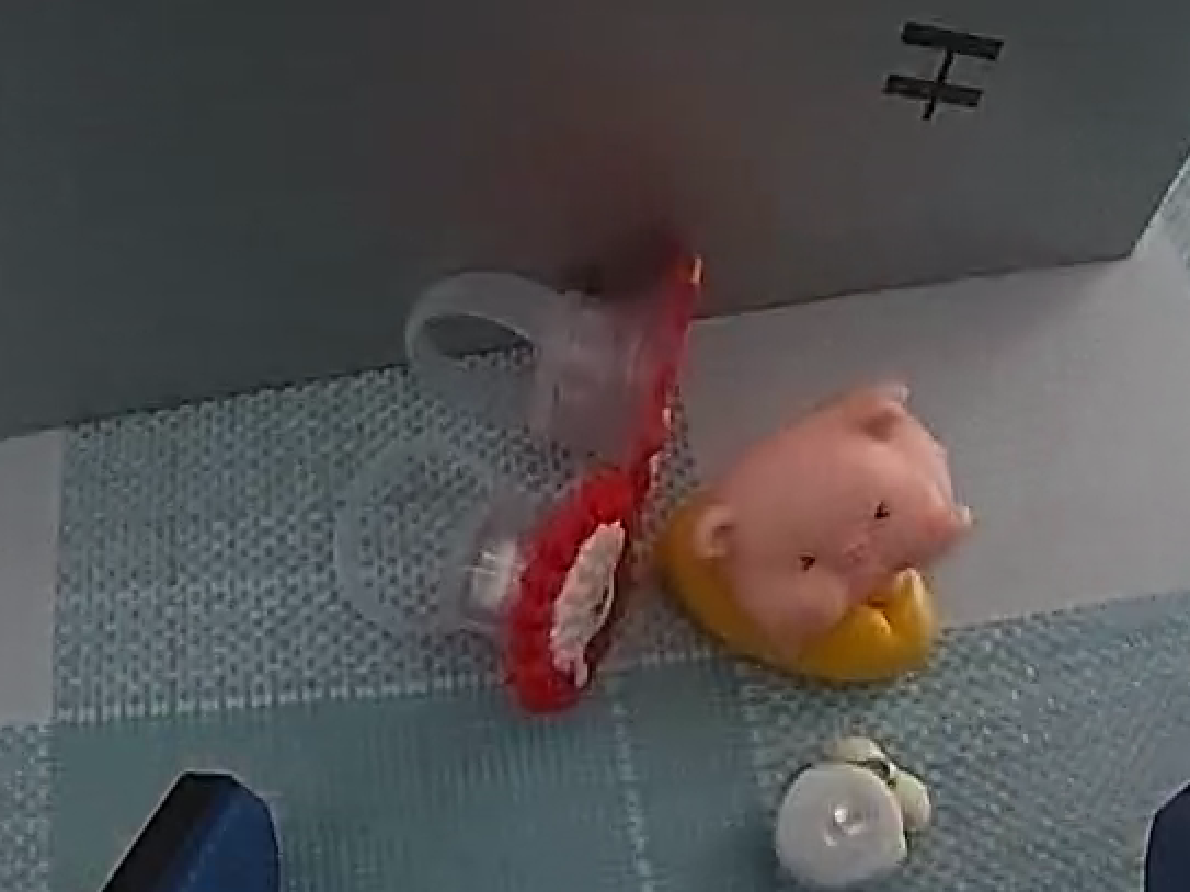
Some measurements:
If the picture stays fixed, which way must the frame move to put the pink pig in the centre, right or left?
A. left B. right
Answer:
B
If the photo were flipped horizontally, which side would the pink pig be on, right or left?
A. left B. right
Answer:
A
